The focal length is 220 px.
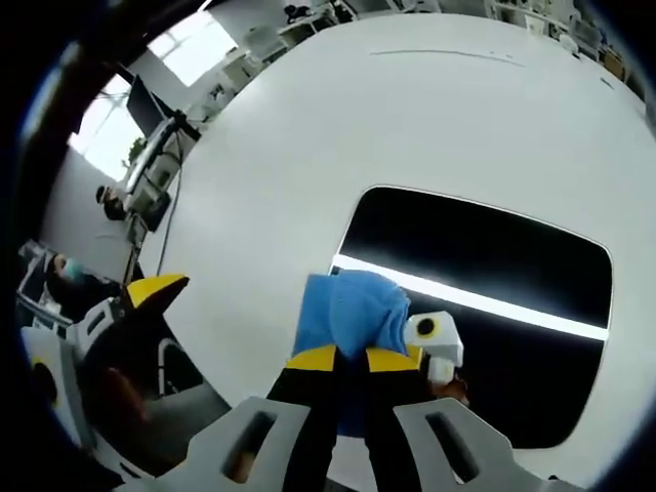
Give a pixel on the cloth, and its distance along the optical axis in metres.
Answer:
(347, 314), 0.106 metres

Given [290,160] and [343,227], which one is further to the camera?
[290,160]

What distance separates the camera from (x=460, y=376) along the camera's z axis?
0.325 ft

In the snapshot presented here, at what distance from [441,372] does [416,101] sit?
0.262m

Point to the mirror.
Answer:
[511, 255]

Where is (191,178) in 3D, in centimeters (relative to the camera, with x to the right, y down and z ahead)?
(-31.4, -14.9, 35.6)

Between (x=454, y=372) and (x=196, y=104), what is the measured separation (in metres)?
4.992

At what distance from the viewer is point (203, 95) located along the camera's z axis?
2818 millimetres

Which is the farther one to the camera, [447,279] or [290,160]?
[290,160]

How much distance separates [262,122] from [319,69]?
0.603 ft

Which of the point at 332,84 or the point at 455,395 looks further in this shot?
the point at 332,84

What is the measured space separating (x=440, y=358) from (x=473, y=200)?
113 millimetres

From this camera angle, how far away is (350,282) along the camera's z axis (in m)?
0.112

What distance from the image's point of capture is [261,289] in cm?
18.0

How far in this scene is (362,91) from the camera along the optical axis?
9.37 inches

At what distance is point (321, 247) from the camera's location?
172 mm

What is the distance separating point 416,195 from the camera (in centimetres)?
15.1

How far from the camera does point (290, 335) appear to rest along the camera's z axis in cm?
15.5

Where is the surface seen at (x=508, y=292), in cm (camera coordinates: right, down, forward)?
(10.7, 2.7, 10.4)
